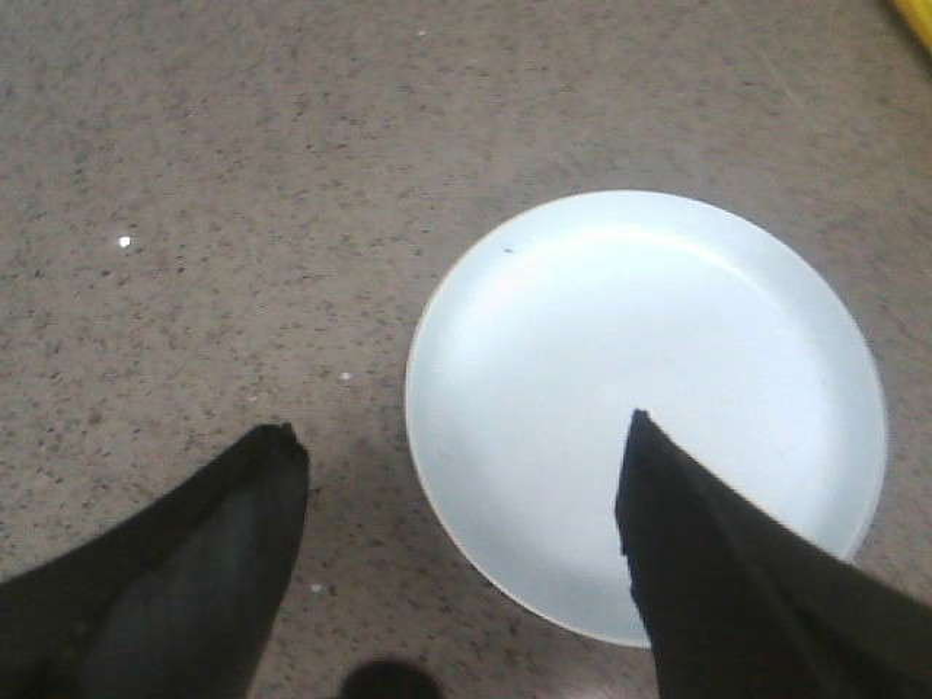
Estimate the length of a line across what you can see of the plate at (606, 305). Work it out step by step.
Real size ≈ 18.6 cm
Edges: (428, 498), (847, 313)
Size in the image = √((847 − 428)² + (498 − 313)²) = 458 px
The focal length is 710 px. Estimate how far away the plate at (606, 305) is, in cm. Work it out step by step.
Depth = focal length × real size / size in the image = 710 × 18.6 / 458 = 28.8 cm
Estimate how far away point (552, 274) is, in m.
0.313
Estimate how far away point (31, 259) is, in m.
0.306
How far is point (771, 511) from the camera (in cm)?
27.9
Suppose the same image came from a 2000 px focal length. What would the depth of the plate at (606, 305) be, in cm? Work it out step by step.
Depth = focal length × real size / size in the image = 2000 × 18.6 / 458 = 81.2 cm
